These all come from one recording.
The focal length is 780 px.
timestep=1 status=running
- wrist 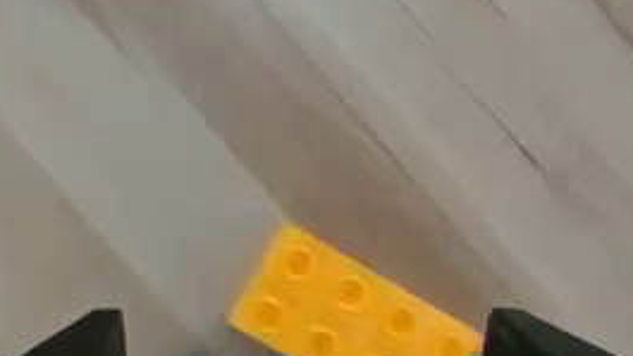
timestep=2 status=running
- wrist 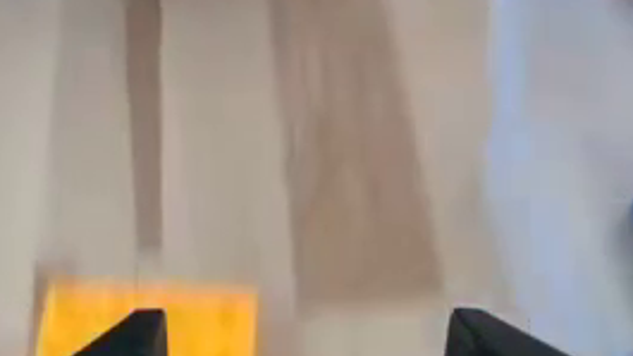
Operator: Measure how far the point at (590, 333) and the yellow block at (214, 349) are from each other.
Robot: 4 inches
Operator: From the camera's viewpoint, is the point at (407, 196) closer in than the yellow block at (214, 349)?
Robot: no
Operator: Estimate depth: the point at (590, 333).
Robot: 9 inches
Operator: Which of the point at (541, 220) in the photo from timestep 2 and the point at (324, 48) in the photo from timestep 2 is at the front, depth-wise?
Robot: the point at (541, 220) in the photo from timestep 2
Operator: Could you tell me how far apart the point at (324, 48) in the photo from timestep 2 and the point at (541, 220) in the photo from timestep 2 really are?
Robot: 4 inches
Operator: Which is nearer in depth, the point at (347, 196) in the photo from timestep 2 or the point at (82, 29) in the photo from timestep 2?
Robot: the point at (347, 196) in the photo from timestep 2
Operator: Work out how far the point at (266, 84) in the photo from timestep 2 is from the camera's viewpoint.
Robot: 11 inches
